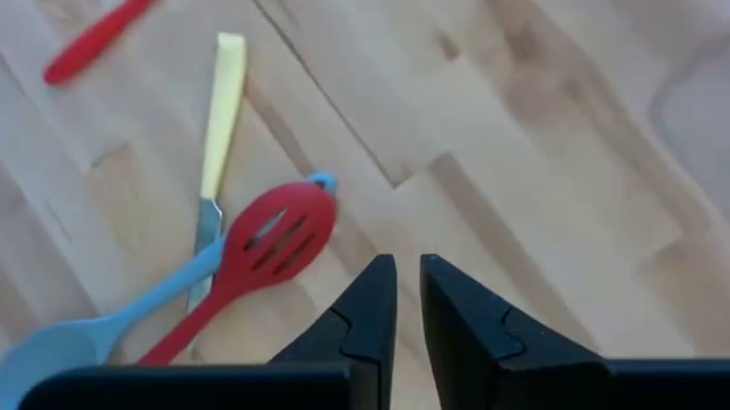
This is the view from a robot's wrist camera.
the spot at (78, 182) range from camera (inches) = 12.4
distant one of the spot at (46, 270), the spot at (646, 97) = spot at (46, 270)
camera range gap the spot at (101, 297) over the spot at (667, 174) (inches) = 2.2
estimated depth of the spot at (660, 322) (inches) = 10.0
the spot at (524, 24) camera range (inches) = 10.6
